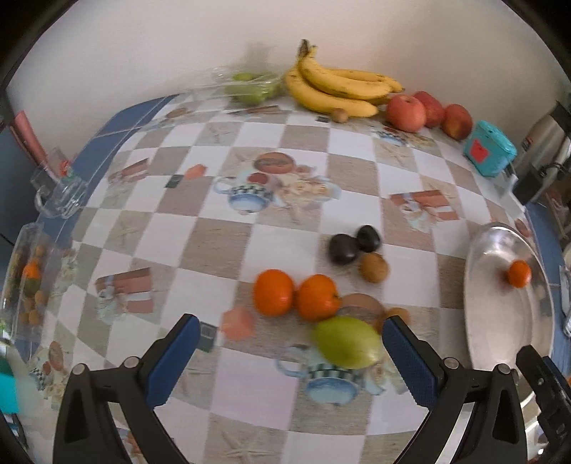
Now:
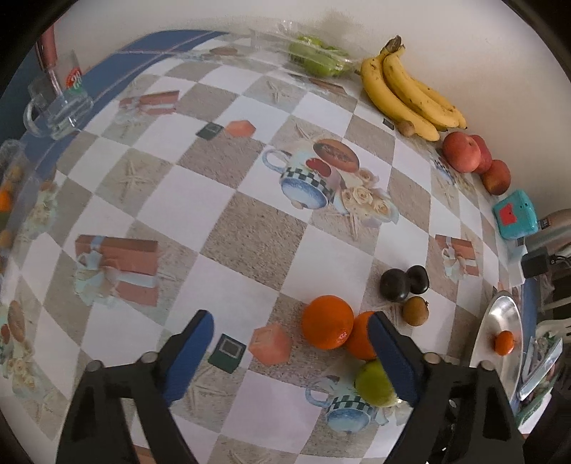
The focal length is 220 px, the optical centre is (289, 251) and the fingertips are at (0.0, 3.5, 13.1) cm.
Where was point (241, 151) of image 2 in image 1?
[197, 188]
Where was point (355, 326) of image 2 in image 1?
[300, 291]
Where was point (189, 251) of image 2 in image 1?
[171, 268]
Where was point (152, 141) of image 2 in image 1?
[135, 201]
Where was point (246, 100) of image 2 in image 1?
[196, 149]
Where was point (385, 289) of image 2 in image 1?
[332, 255]
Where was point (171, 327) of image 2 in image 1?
[164, 325]
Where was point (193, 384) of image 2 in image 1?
[185, 369]
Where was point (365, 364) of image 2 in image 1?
[317, 324]
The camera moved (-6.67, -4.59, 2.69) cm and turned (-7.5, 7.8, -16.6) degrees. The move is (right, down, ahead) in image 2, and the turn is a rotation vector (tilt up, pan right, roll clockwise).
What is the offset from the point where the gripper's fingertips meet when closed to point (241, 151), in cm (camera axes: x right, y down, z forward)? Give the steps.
Match in image 1: (197, 188)
Lens distortion: too large to triangulate
Depth ~ 18.7 cm
Right of the camera ~ -4.5 cm
Down from the camera ~ -9.4 cm
From the fingertips = (right, down, depth) - fingertips = (-4.5, -9.4, 18.7) - (0.0, 3.5, 13.1) = (-4.5, -12.9, 5.6) cm
Between the fingers? no
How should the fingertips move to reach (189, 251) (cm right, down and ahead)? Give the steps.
Match in image 1: (171, 268)
Lens distortion: too large to triangulate
Depth ~ 15.1 cm
Right of the camera ~ -7.4 cm
Down from the camera ~ 0.0 cm
From the fingertips = (right, down, depth) - fingertips = (-7.4, 0.0, 15.1) - (0.0, 3.5, 13.1) = (-7.4, -3.5, 2.0) cm
Between the fingers? no
